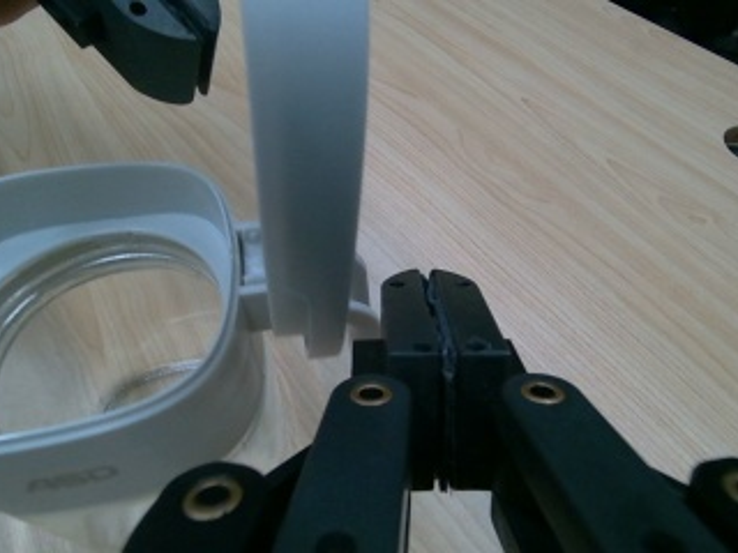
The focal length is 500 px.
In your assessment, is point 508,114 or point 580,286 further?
point 508,114

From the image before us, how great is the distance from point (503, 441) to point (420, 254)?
0.185 metres

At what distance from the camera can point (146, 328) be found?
0.725ft

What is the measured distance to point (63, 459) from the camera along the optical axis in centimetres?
9.4

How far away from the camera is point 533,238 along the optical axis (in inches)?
10.25

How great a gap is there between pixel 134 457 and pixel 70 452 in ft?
0.040

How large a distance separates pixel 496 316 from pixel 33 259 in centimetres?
17.8

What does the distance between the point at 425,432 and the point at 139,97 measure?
1.061ft

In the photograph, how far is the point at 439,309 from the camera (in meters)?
0.097

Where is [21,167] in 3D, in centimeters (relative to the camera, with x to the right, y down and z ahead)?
(-19.6, -6.2, 28.6)

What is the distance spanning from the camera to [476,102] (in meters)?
0.334

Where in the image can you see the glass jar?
[65, 346]

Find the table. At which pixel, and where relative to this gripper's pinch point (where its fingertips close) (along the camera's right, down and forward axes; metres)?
(610, 231), offset (0.118, -0.033, 0.153)

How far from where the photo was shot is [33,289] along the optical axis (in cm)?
14.1

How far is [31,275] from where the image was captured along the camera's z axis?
13.9 cm

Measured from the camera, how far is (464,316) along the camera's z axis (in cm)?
9.1

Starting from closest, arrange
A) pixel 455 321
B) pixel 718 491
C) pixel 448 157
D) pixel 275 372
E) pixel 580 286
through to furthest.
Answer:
pixel 718 491 < pixel 455 321 < pixel 275 372 < pixel 580 286 < pixel 448 157

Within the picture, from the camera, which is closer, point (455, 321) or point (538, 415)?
point (538, 415)

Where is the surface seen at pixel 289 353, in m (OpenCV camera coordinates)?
(-0.034, 0.033, 0.215)
